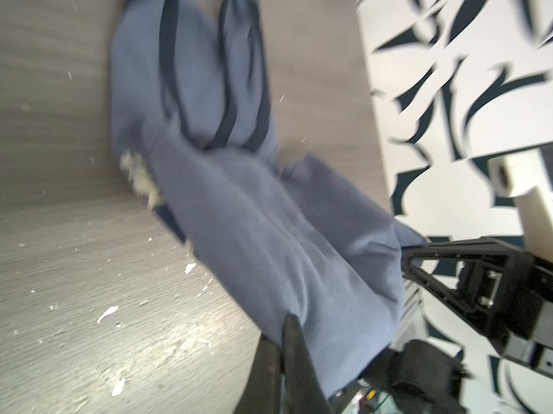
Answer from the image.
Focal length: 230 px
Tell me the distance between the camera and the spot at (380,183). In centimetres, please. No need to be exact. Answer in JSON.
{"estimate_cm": 58}
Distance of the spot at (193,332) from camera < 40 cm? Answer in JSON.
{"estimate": true}
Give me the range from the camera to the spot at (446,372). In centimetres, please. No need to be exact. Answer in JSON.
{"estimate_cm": 32}
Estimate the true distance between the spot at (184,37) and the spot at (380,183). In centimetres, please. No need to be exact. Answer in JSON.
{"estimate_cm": 50}
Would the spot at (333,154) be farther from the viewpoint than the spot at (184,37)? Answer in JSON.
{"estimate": true}
